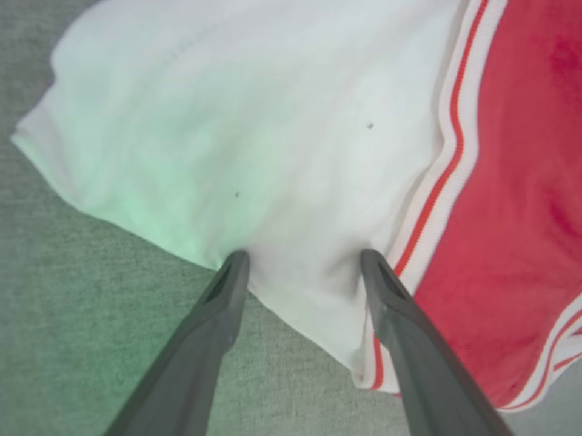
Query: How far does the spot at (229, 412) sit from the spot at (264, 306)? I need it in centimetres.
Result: I get 4.8 cm.
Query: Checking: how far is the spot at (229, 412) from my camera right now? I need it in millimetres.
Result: About 121 mm from the camera.
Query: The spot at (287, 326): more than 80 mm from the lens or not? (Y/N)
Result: Y
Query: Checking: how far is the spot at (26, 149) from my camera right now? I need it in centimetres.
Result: Roughly 8.7 cm.
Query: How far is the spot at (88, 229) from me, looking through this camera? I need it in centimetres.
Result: The depth is 9.9 cm.
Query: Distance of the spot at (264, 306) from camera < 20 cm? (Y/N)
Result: Y
